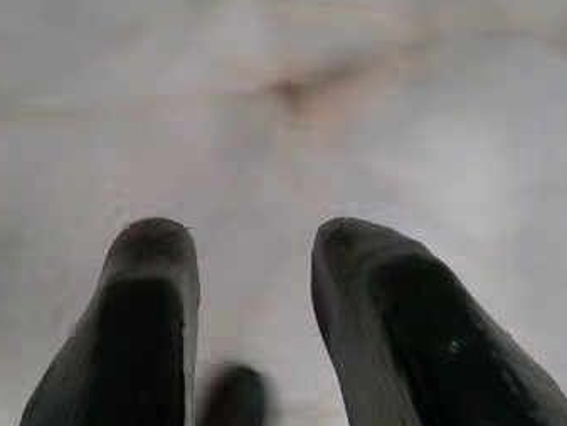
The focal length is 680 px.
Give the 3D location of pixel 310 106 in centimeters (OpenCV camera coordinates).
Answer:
(2.6, -10.9, 70.8)

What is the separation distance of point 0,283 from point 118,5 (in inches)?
12.61

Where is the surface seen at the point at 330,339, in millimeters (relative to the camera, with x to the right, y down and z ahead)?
(6, 17, 97)

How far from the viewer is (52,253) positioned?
0.644 m

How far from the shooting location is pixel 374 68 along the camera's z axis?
73.5 cm

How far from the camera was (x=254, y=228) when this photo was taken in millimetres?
660

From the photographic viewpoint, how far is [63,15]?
0.710 m

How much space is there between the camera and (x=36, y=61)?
69.8cm

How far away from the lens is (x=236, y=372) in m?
0.615

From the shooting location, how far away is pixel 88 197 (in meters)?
0.663

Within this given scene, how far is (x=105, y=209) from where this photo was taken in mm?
659

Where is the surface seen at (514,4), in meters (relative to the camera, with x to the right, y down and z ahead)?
(0.250, -0.230, 0.787)

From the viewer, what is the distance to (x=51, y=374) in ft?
0.217
